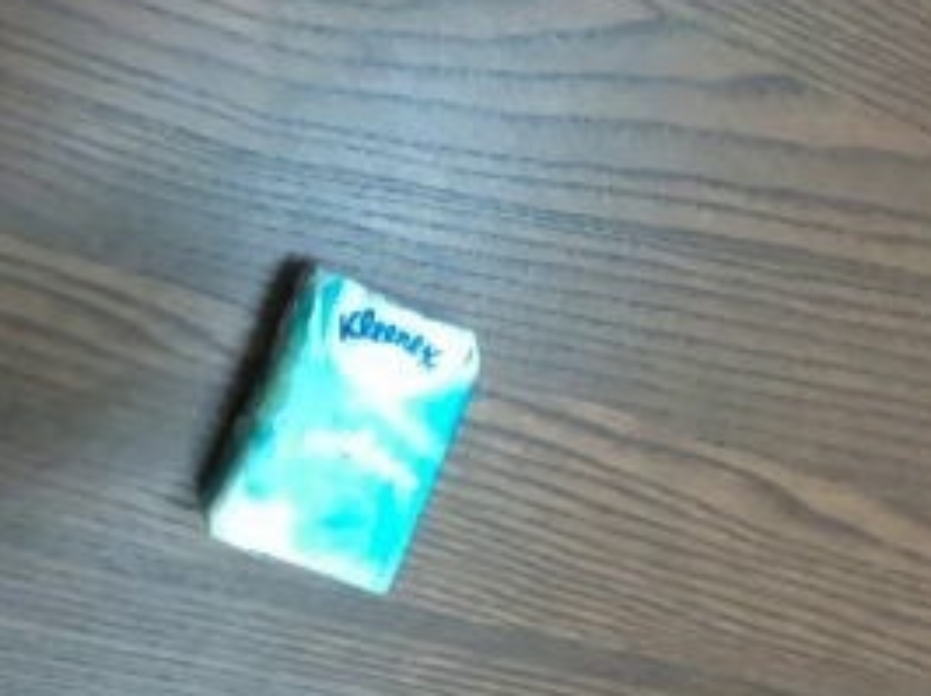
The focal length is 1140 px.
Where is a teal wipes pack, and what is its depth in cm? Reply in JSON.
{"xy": [358, 396], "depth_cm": 29.6}
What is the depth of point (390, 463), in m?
0.300
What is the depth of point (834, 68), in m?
0.368
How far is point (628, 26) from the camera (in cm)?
34.3
